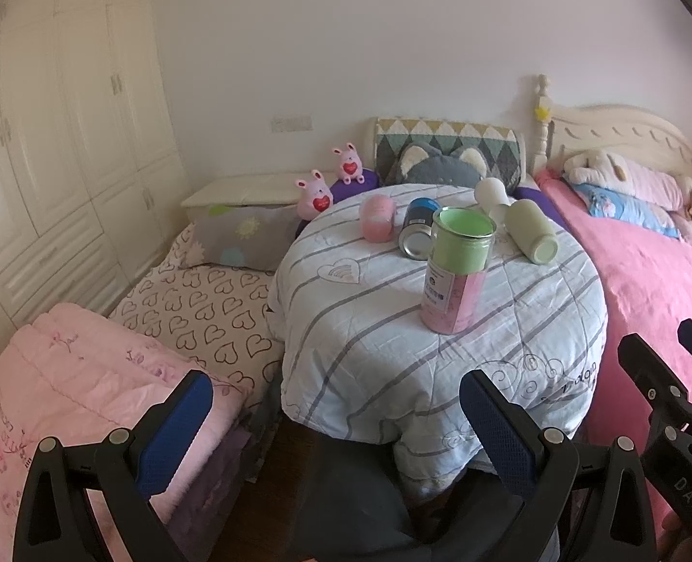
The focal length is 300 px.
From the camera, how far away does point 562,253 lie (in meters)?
0.436

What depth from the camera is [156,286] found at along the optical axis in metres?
1.196

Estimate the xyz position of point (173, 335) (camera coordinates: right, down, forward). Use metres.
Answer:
(-0.627, 0.196, 0.950)

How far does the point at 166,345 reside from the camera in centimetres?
90.9

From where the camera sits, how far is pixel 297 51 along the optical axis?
120.2cm

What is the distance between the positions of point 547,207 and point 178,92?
217.5 centimetres

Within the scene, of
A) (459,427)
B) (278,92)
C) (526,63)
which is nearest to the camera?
(459,427)

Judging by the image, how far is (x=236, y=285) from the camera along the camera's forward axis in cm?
114.5

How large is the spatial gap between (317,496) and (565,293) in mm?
468

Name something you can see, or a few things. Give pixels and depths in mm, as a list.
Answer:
- round table (369, 355): 331 mm
- blue can (417, 234): 426 mm
- heart-print mattress (195, 306): 1061 mm
- white cup (490, 194): 523 mm
- pale green cup (532, 231): 405 mm
- tall pink-and-green canister (457, 270): 279 mm

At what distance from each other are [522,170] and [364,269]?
43.00 inches

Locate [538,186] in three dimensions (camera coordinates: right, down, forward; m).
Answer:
(0.863, -0.425, 1.090)

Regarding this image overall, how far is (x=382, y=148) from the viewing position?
1233 millimetres

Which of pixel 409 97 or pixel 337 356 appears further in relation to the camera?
pixel 409 97

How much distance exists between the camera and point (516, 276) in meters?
0.397

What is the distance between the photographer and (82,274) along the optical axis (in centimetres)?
119.4

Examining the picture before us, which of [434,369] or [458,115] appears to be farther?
[458,115]

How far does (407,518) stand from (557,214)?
3.390ft
